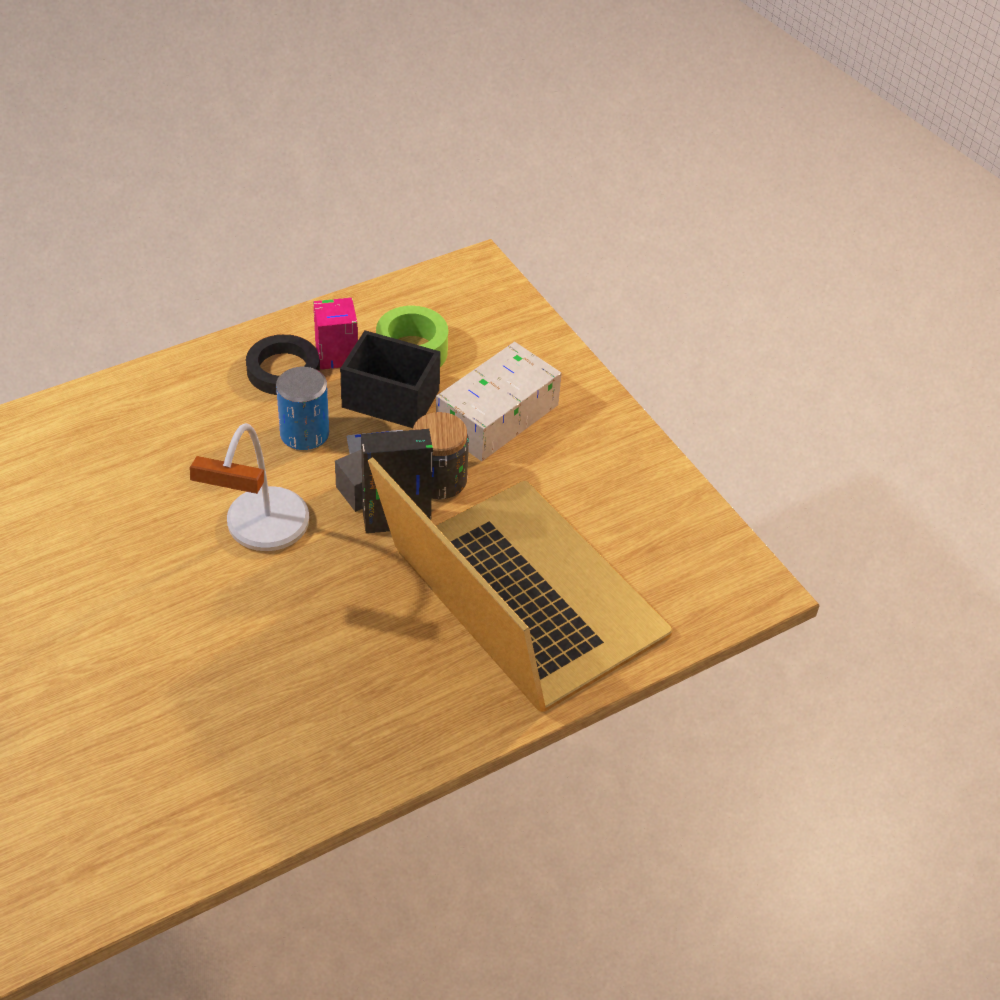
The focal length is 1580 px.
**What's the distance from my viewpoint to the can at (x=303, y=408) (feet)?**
Roughly 7.6 ft

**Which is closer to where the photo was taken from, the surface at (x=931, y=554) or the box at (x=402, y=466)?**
The box at (x=402, y=466)

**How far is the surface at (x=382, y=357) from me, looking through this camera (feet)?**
Roughly 8.1 ft

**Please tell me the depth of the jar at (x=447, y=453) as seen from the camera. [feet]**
Roughly 7.4 ft

